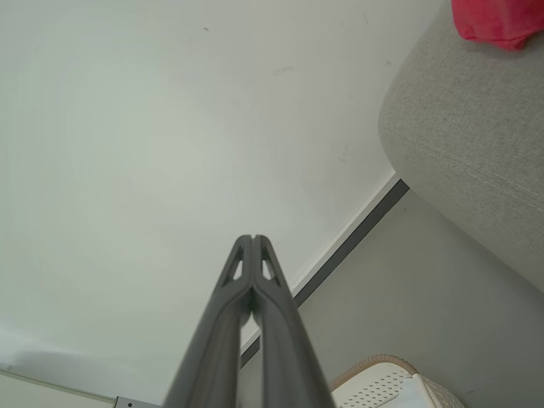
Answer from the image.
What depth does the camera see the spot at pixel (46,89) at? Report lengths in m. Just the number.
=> 0.526
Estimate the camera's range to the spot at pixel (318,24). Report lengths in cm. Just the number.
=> 54.8
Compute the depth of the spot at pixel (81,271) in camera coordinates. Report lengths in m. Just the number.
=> 0.718
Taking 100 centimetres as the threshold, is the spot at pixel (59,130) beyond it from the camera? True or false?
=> false
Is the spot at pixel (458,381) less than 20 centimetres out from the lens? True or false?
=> false
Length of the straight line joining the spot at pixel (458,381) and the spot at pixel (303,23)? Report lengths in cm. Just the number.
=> 68.8
